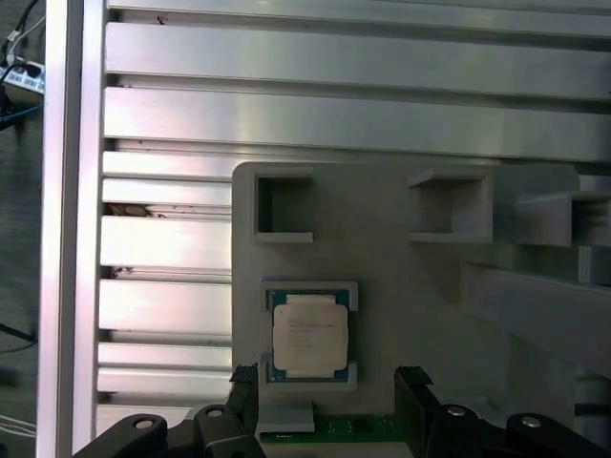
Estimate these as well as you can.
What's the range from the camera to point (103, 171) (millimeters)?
232 mm, roughly.

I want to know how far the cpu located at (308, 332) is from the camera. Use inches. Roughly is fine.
About 9 in from the camera.

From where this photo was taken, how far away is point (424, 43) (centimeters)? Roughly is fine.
24 cm or so.

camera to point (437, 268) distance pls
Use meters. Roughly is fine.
0.23 m or so.

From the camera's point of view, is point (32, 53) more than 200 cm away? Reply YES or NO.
NO

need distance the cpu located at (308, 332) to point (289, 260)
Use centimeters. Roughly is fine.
They're about 4 cm apart.

